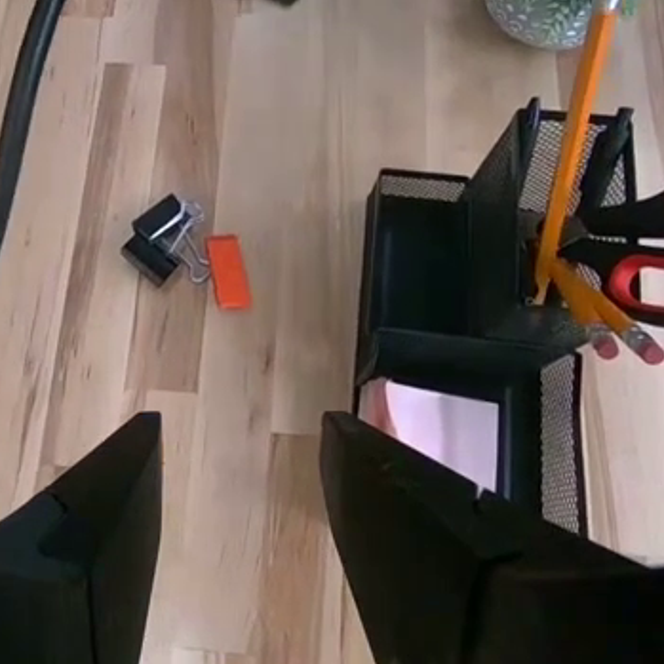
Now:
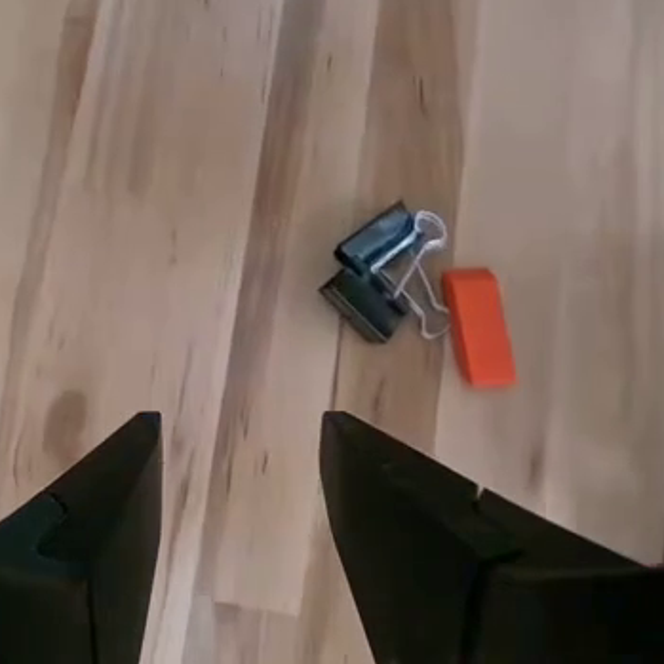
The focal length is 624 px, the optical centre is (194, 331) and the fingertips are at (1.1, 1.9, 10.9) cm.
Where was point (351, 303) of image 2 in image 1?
[144, 262]
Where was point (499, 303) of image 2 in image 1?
[240, 256]
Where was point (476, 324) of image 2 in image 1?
[226, 270]
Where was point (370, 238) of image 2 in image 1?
[155, 219]
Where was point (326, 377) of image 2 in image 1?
[129, 312]
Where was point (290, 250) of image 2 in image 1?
[105, 231]
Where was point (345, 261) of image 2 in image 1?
[137, 231]
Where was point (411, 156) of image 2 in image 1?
[185, 166]
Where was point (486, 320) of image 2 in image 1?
[232, 267]
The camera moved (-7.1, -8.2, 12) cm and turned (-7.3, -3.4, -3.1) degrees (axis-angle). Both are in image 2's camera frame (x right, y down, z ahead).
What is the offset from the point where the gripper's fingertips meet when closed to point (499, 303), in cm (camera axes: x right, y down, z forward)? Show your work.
In image 1: (240, 256)
Lens distortion: small
Without the rotation = (240, 256) rotated by (7.3, 3.4, 3.1) degrees = (285, 177)
Disparity in x = 285 − 499 = -214 px
Pixels from centre = 285 − 194 = 91 px
Depth = (focal length × move right − pixels from centre × move ahead) ÷ disparity = (624 × (-7.1) − 91 × 12) ÷ (-214) = (-4430.4 − 1092) ÷ (-214) = -5522.4 ÷ (-214) = 25.8 cm
Right of the camera = (x − centre x) × depth ÷ focal length = (499 − 194) × 25.8 ÷ 624 = 12.6 cm
Down from the camera = (y − centre y) × depth ÷ focal length = (303 − 331) × 25.8 ÷ 624 = -1.2 cm
Offset = (right, down, depth) − fingertips = (12.6, -1.2, 25.8) − (1.1, 1.9, 10.9) = (11.5, -3.1, 14.9) cm
If I closed now, would that point be between the fingertips? no
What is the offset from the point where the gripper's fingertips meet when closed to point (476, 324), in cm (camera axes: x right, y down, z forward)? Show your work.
In image 1: (226, 270)
Lens distortion: small
Without the rotation = (226, 270) rotated by (7.3, 3.4, 3.1) degrees = (270, 191)
Disparity in x = 270 − 476 = -206 px
Pixels from centre = 270 − 194 = 76 px
Depth = (focal length × move right − pixels from centre × move ahead) ÷ disparity = (624 × (-7.1) − 76 × 12) ÷ (-206) = (-4430.4 − 912) ÷ (-206) = -5342.4 ÷ (-206) = 25.9 cm
Right of the camera = (x − centre x) × depth ÷ focal length = (476 − 194) × 25.9 ÷ 624 = 11.7 cm
Down from the camera = (y − centre y) × depth ÷ focal length = (324 − 331) × 25.9 ÷ 624 = -0.3 cm
Offset = (right, down, depth) − fingertips = (11.7, -0.3, 25.9) − (1.1, 1.9, 10.9) = (10.6, -2.2, 15.0) cm
If I closed now, would that point be between the fingertips? no
